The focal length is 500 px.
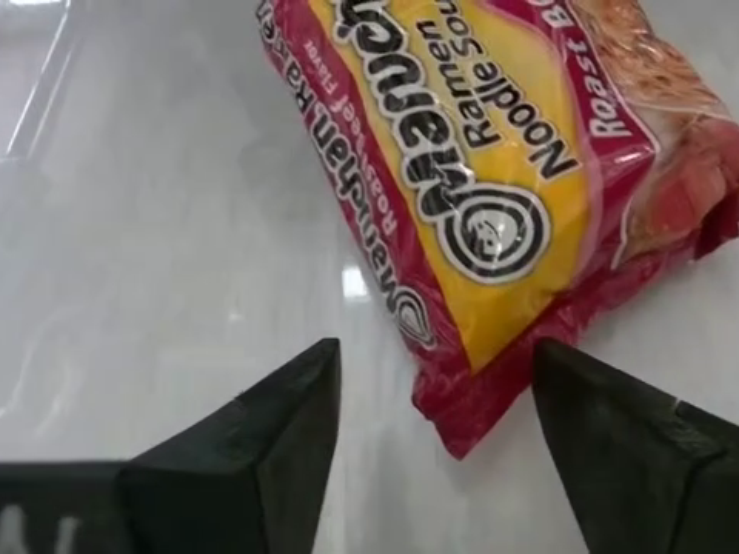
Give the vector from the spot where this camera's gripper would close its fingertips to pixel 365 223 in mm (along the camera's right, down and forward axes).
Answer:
(-17, -32, 7)

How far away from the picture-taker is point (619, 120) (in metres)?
0.109

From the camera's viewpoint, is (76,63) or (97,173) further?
(76,63)

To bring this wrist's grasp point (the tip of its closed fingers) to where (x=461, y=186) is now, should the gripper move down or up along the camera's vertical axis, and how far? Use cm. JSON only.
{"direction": "up", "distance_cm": 3.9}

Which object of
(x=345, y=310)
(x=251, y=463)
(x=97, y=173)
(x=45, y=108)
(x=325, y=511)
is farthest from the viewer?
(x=45, y=108)

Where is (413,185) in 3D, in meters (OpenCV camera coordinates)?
(0.009, -0.019, 0.105)

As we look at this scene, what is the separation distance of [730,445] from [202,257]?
0.155 metres

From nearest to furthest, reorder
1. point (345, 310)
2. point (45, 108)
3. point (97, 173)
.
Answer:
1. point (345, 310)
2. point (97, 173)
3. point (45, 108)

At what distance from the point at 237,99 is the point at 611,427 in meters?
0.193

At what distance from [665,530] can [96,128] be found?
240mm

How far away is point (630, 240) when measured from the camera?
0.109 metres

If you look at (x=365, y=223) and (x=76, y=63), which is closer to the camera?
(x=365, y=223)

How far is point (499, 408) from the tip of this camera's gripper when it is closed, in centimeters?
1.6

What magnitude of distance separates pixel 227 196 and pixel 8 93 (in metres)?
0.144

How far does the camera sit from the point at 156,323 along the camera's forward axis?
0.163 metres

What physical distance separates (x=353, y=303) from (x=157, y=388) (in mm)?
63

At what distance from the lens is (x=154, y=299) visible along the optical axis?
0.168 meters

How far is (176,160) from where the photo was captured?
199 mm

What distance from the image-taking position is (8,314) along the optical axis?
0.175 metres

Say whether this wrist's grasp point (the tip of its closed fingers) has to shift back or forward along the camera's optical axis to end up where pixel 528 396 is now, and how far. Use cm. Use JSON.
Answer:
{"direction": "forward", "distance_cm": 2.1}

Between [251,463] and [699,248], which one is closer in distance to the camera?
[251,463]

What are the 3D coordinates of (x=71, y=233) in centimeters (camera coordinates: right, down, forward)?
(-11.0, -1.6, 19.0)

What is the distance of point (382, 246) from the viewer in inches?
4.36

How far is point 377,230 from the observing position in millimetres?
112

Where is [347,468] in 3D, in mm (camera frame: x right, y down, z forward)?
(-6, 50, 129)

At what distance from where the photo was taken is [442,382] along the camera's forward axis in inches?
4.02

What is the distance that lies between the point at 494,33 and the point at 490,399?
8.8 centimetres
